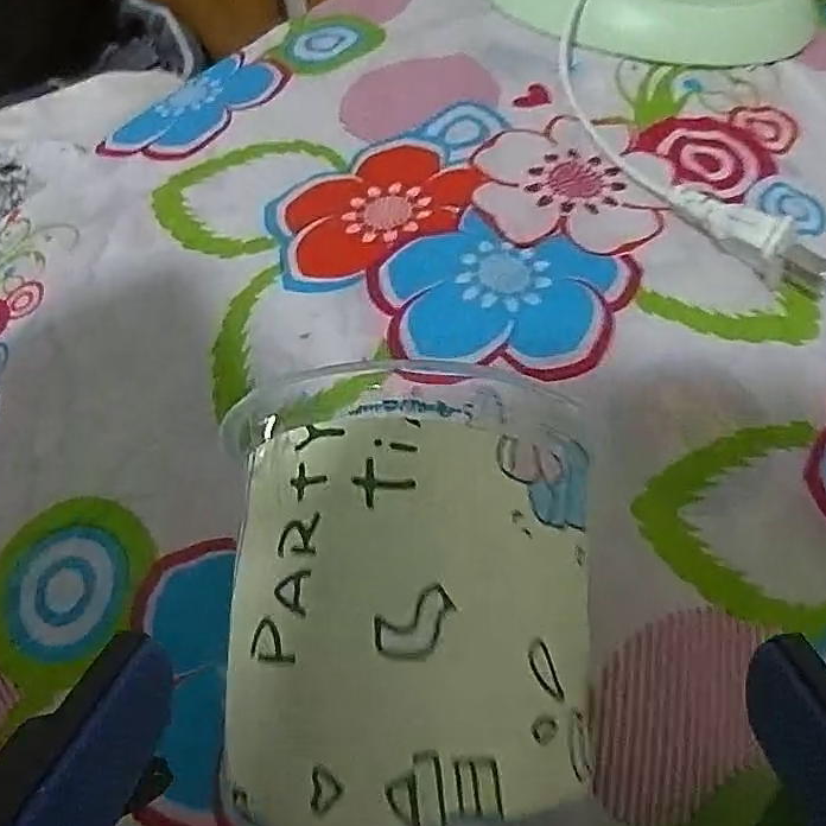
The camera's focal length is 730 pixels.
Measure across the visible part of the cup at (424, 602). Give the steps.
Physical size ~ 5.7 cm
Opposite edges: (232, 603), (587, 602)
Size in pixels = sqrt((587 - 232)**2 + (603 - 602)**2) = 355 px
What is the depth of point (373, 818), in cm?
8.8
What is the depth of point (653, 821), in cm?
14.0
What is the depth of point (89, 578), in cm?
17.3
